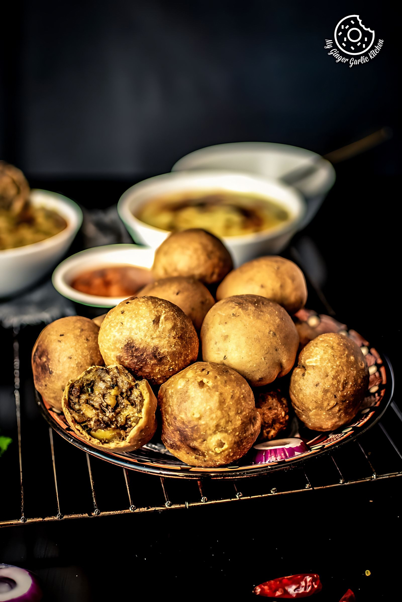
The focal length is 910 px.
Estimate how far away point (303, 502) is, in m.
0.564
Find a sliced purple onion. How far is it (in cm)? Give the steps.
Pixel: (278, 450)
Edges: (254, 455), (306, 445)
Apparent size = √((306 − 254)² + (455 − 445)²) = 53 px
True size ≈ 3.0 cm
Distance from the camera = focal length × true size ÷ apparent size = 910 × 3.0 ÷ 53 = 51.5 cm
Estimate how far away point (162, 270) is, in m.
0.604
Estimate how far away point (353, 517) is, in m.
0.553
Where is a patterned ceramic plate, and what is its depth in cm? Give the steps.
Pixel: (244, 468)
Edges: (80, 448), (391, 381)
Apparent size = √((391 − 80)² + (448 − 381)²) = 318 px
True size ≈ 18.2 cm
Distance from the camera = focal length × true size ÷ apparent size = 910 × 18.2 ÷ 318 = 52.1 cm
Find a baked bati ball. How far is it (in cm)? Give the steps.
Pixel: (208, 415)
Edges: (188, 368), (229, 463)
Apparent size = √((229 − 188)² + (463 − 368)²) = 103 px
True size ≈ 5.6 cm
Distance from the camera = focal length × true size ÷ apparent size = 910 × 5.6 ÷ 103 = 49.5 cm
